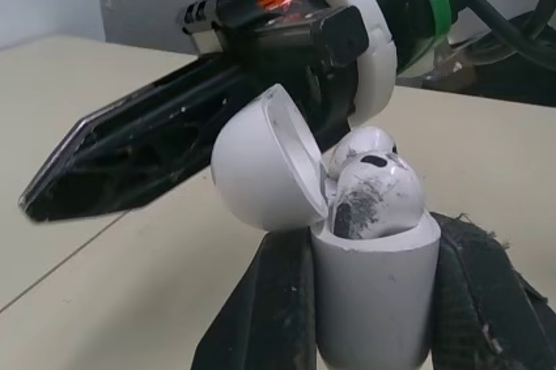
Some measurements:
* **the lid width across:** 0.7 inches.
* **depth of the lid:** 3.1 inches.
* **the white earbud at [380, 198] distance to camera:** 3.0 inches.
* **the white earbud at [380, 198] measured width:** 0.6 inches.
